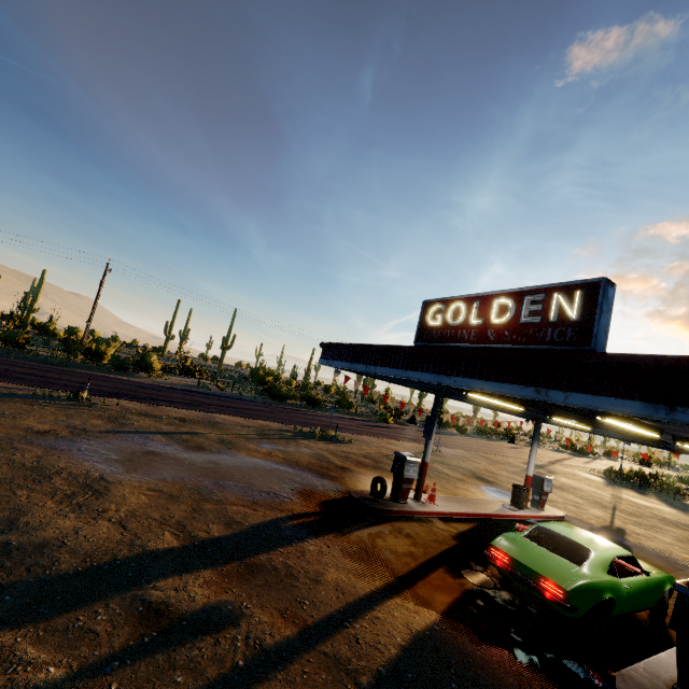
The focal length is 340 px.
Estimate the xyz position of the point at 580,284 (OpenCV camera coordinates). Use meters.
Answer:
(5.09, -1.29, 7.42)

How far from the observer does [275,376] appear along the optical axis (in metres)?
59.9

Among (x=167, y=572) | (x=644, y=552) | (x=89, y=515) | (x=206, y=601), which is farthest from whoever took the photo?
(x=644, y=552)

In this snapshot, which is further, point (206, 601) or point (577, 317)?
point (577, 317)

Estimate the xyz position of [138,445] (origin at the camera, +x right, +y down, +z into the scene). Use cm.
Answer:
(-669, 327, 1118)

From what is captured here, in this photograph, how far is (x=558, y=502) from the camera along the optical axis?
60.5ft

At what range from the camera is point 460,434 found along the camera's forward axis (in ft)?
144

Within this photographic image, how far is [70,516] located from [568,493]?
25145 millimetres

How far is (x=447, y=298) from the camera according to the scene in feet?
35.1

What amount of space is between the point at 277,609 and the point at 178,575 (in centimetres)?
166

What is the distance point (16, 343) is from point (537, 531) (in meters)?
32.6

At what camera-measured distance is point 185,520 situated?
719 cm

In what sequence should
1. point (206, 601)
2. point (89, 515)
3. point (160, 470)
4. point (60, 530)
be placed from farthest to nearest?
point (160, 470), point (89, 515), point (60, 530), point (206, 601)

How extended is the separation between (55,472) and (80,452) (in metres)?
1.60

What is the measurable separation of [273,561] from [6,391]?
1406 centimetres

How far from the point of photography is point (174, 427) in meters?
14.2

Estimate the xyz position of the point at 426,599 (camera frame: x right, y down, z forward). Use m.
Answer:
(1.55, 4.81, 6.50)

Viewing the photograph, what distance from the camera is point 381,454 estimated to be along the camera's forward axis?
18.9m

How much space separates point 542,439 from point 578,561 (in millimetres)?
62071

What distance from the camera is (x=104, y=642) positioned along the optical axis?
403cm

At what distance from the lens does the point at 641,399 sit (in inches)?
173

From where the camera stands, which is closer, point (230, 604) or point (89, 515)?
point (230, 604)

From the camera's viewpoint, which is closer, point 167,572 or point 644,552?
point 167,572
